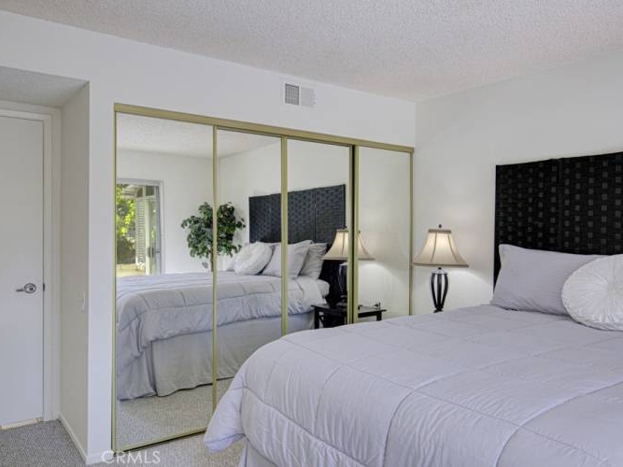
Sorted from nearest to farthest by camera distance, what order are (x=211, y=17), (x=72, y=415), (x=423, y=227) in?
(x=211, y=17) → (x=72, y=415) → (x=423, y=227)

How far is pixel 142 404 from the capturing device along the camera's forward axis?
3.01m

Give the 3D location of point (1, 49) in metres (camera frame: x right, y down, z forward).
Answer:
(-1.55, -0.92, 2.50)

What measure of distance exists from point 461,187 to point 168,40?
2439mm

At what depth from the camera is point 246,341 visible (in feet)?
11.2

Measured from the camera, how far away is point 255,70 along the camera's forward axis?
134 inches

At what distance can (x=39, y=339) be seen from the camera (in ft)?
11.2

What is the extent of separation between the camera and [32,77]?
2690 millimetres

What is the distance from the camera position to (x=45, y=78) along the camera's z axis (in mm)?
2706

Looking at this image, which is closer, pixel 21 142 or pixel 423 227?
pixel 21 142

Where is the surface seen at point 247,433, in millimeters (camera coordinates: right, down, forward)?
(-287, 891, 2219)

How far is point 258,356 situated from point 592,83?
2.72m

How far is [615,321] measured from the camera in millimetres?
2478

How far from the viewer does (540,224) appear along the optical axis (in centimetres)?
346

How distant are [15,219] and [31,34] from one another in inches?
52.2

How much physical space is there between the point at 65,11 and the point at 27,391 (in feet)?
8.02

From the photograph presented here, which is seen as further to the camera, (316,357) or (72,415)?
(72,415)

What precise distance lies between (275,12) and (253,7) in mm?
118

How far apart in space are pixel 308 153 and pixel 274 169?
35 cm

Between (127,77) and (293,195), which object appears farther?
(293,195)

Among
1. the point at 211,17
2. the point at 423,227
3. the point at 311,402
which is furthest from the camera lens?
the point at 423,227

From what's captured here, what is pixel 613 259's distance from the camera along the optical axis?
269 cm

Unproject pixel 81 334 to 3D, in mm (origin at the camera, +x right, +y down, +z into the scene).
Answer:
(-1341, 591, 2908)
